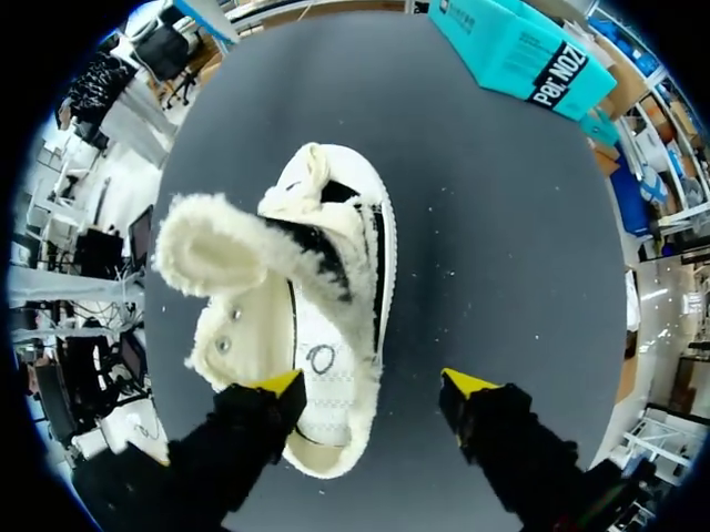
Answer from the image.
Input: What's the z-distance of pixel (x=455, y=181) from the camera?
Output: 19.8 cm or so.
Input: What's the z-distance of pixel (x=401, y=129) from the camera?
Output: 20.4 cm or so.
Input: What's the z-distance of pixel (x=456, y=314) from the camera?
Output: 18.7 cm or so.
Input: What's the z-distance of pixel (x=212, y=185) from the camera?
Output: 20.3 cm or so.
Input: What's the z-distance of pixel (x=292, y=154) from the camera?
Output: 20.3 cm or so.
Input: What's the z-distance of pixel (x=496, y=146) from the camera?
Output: 20.2 cm or so.
